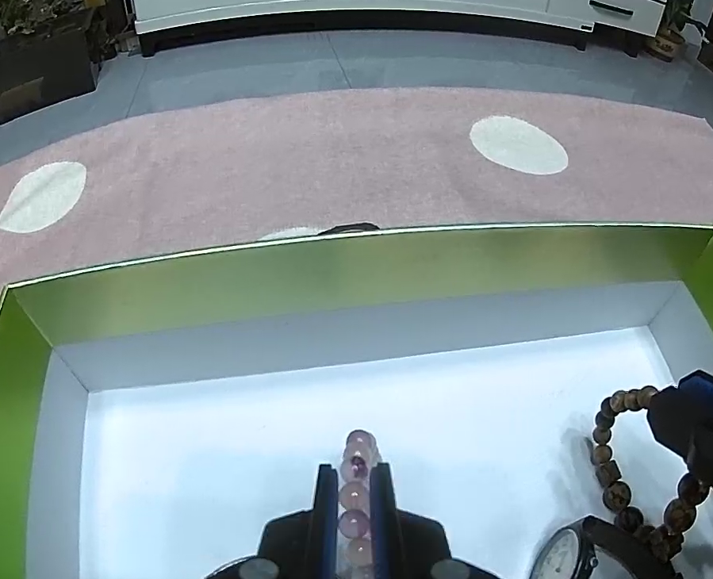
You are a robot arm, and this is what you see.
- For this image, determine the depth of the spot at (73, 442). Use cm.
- approximately 15.8 centimetres
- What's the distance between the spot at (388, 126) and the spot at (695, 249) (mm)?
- approximately 210 millimetres
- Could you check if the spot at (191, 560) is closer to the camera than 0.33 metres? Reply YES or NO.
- YES
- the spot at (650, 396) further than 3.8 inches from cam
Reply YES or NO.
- YES
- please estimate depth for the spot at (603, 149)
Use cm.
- approximately 33.0 centimetres
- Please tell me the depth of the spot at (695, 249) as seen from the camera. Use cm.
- approximately 17.3 centimetres
